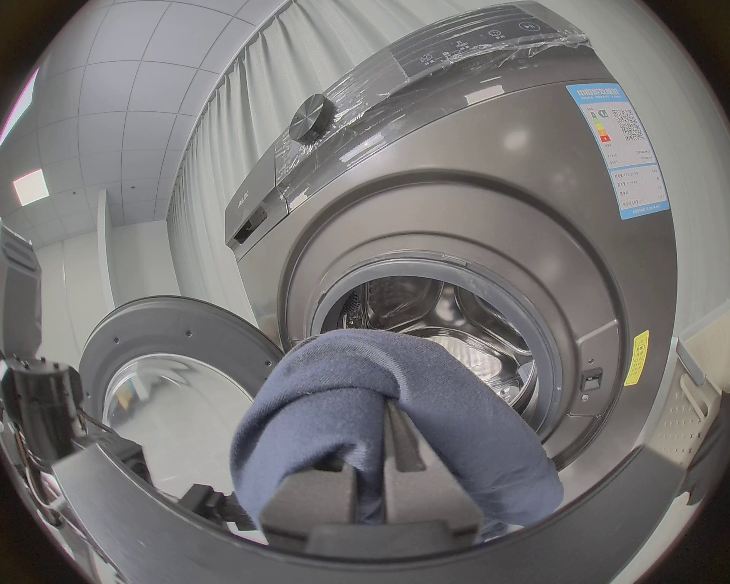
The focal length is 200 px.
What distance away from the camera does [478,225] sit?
139 millimetres

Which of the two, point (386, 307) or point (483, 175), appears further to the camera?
point (386, 307)

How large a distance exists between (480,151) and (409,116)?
65 millimetres

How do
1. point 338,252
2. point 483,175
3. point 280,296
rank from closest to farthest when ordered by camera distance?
1. point 483,175
2. point 338,252
3. point 280,296

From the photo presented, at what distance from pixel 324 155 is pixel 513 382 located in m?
0.58

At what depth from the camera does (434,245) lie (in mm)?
165

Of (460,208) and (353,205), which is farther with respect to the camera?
(353,205)

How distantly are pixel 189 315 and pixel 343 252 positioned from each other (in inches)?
9.57

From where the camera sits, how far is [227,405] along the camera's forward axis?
0.22 m

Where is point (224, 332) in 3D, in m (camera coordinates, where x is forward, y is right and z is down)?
(0.250, -0.208, 0.060)

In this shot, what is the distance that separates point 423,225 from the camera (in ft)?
0.54

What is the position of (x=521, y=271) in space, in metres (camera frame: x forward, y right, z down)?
(0.132, 0.124, -0.016)

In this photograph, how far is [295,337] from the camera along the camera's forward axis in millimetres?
316

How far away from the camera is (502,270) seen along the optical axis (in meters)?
0.14

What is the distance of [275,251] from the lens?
0.876 feet

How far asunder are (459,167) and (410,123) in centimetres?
5.6

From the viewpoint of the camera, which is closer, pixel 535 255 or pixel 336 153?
pixel 535 255

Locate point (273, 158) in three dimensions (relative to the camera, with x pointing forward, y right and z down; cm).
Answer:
(22.2, -12.5, -18.0)

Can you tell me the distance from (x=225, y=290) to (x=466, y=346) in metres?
1.83

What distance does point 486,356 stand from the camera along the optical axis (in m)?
0.43

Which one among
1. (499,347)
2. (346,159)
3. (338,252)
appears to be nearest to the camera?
(346,159)

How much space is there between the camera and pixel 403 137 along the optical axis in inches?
5.43

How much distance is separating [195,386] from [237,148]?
1.56m
